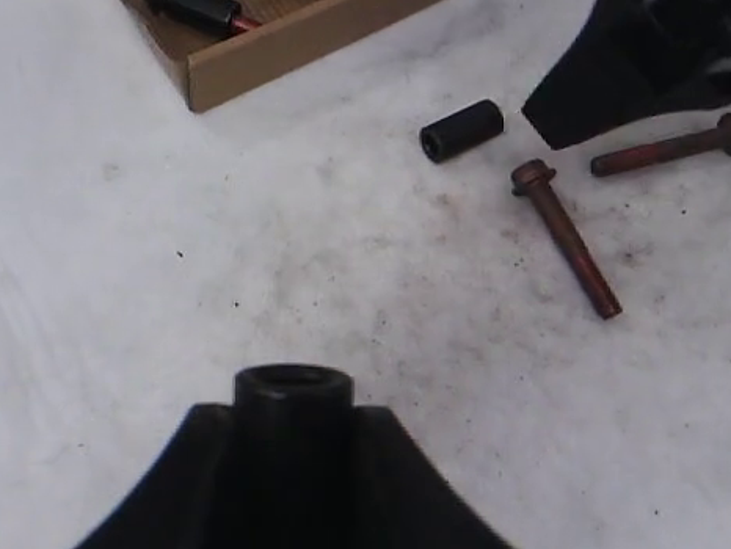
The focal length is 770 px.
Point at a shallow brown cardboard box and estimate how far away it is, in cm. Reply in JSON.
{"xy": [306, 38], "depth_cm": 35.4}
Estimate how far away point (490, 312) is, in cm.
32.4
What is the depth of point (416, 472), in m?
0.094
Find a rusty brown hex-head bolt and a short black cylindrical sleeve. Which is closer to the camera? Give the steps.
Rusty brown hex-head bolt: at (563, 236), depth: about 32.9 cm
Short black cylindrical sleeve: at (294, 526), depth: about 10.4 cm
Comparison: 10.4 < 32.9
Closer: short black cylindrical sleeve
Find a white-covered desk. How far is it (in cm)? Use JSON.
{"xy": [10, 309], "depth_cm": 32.1}
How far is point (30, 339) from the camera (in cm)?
31.6
